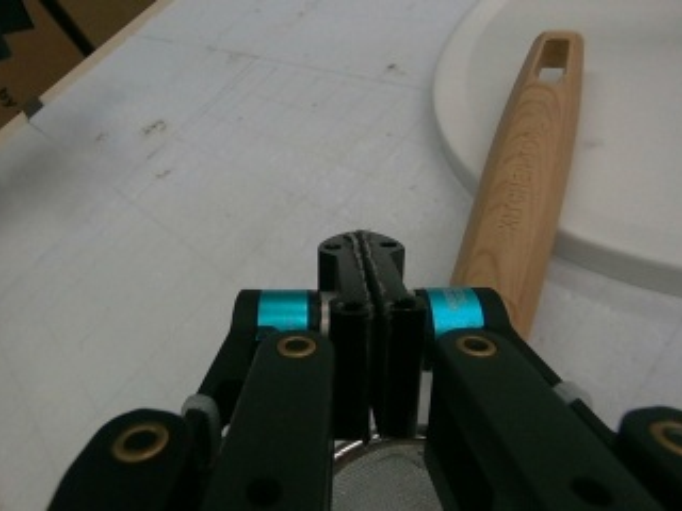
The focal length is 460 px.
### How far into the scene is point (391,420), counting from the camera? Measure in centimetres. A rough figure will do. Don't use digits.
Eight centimetres

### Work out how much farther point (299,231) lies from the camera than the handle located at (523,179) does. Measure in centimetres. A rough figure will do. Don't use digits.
Six centimetres

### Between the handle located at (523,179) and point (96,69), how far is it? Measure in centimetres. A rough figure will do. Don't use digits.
Forty-one centimetres

